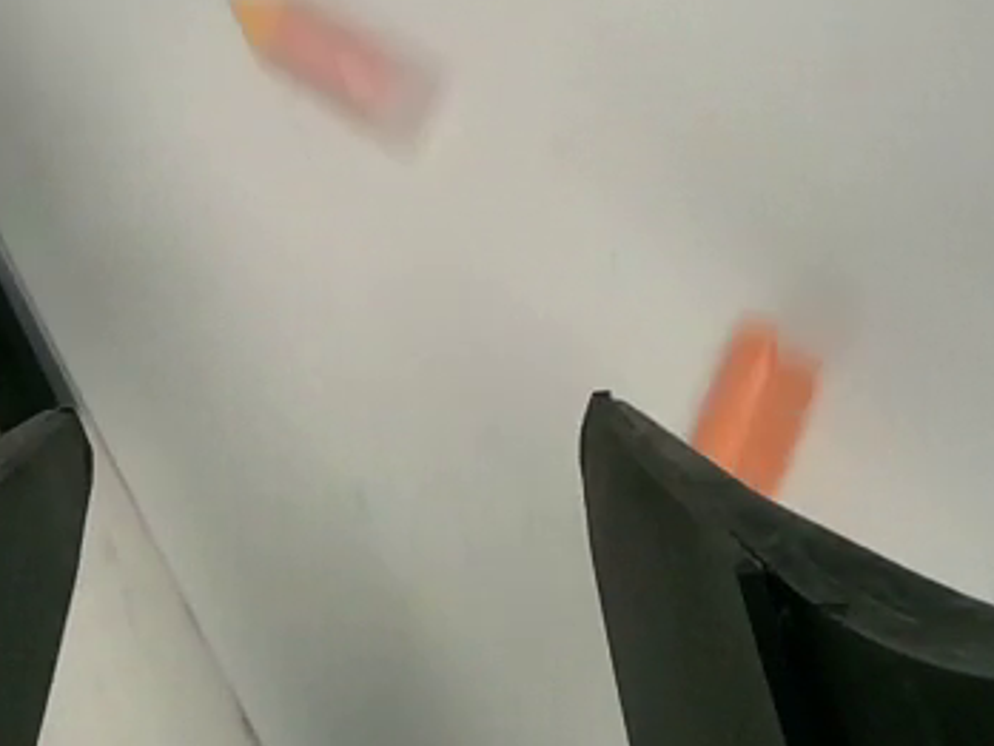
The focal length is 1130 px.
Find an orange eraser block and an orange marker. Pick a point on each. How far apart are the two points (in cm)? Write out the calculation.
Orange eraser block: pixel (761, 388), depth ~ 27.0 cm
Orange marker: pixel (294, 32), depth ~ 39.7 cm
Offset in the image plane ~ 16.6 cm
Depth offset = 39.7 - 27.0 = 12.7 cm
Total distance = sqrt(offset in the image plane**2 + depth offset**2) = sqrt(16.6**2 + 12.7**2) = 20.9 cm
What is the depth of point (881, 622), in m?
0.07
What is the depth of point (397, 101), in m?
0.37
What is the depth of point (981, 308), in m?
0.26
